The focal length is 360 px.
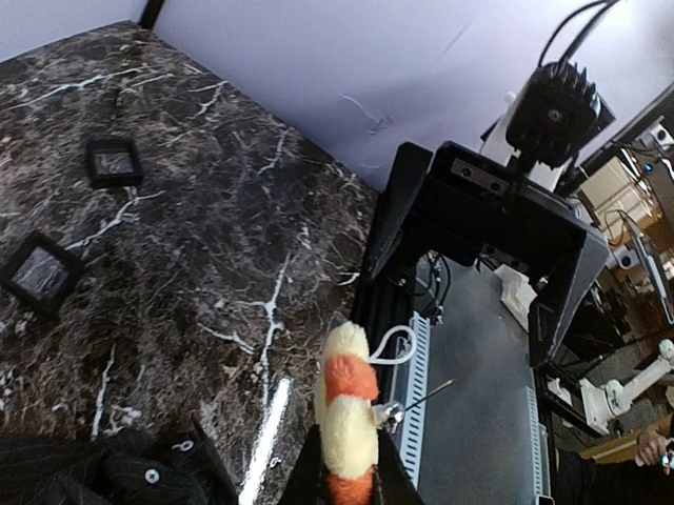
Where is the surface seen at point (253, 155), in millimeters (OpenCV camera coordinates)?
(-136, -162, 595)

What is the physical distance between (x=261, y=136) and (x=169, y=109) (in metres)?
0.181

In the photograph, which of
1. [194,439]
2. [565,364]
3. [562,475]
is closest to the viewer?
[194,439]

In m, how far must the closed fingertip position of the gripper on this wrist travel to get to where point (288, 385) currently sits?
0.321

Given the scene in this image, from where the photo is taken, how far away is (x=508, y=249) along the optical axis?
0.712 ft

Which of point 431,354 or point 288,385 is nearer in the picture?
point 288,385

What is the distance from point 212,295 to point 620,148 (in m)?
0.843

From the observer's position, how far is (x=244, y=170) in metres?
0.560

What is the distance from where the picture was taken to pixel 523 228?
0.203 metres

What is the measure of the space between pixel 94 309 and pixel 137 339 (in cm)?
5.4

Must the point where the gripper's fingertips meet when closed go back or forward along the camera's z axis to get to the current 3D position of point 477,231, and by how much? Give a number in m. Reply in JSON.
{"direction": "forward", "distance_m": 0.127}

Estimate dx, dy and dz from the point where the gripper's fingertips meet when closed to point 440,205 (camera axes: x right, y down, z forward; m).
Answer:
(0.067, -0.082, 0.132)

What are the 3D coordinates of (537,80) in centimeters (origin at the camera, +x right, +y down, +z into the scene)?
(9.8, -8.1, 14.0)

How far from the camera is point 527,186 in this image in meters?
0.189

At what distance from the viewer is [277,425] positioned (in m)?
0.354

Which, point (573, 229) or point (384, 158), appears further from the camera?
point (384, 158)

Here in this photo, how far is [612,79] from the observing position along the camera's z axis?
54.1 cm

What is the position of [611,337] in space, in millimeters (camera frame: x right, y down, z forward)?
(2545, 799, 2554)

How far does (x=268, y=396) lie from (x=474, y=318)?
508 mm

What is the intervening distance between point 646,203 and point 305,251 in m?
5.389

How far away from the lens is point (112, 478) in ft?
0.643

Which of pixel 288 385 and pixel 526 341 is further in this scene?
pixel 526 341

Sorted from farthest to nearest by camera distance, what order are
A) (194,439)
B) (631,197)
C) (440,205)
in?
1. (631,197)
2. (194,439)
3. (440,205)

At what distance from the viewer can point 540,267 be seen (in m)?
0.211

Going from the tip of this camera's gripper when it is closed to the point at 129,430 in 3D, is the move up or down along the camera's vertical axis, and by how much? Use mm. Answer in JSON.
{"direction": "down", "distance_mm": 109}

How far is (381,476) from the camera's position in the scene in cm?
6.8

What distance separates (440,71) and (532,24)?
217 mm
